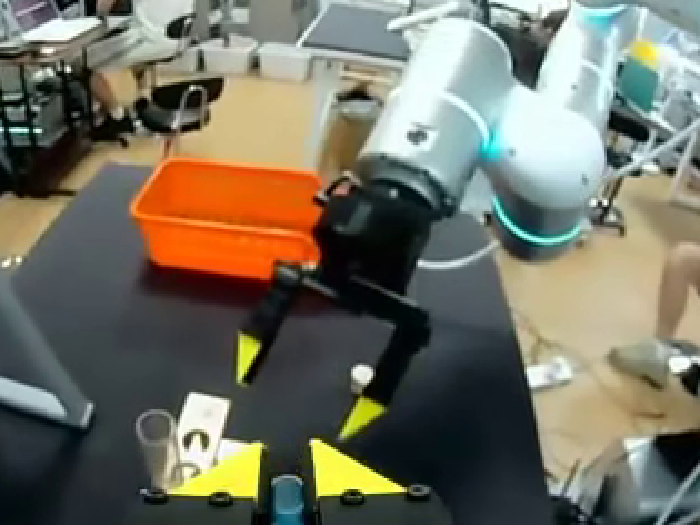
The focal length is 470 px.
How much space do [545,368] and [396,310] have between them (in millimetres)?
1444

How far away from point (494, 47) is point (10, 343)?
24.16 inches

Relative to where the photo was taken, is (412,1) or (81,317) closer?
(81,317)

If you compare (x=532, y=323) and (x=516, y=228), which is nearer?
(x=516, y=228)

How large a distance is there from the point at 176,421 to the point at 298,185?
0.371 meters

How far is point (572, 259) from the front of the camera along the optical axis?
2193 millimetres

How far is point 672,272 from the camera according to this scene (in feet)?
5.010

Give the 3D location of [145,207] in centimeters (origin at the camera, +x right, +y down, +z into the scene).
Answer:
(-26.8, -7.3, 58.1)

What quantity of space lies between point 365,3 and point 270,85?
3.212 ft

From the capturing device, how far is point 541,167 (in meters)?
0.367

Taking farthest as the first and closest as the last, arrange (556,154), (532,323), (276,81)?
(276,81) → (532,323) → (556,154)

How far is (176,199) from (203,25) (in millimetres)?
3560

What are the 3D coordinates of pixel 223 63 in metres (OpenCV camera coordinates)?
(-0.949, -1.565, 3.367)

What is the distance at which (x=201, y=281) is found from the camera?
1.917 ft

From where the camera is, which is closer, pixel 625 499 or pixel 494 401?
pixel 494 401

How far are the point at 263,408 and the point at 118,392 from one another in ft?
0.504

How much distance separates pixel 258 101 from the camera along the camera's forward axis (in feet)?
10.088

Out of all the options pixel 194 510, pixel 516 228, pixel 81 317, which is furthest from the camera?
pixel 81 317

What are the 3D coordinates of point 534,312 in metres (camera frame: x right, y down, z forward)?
(0.764, 0.201, 1.840)

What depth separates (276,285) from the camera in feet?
1.211

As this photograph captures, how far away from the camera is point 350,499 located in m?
0.094

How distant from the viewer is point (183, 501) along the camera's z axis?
89 millimetres

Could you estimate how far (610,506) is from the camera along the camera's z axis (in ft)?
3.109
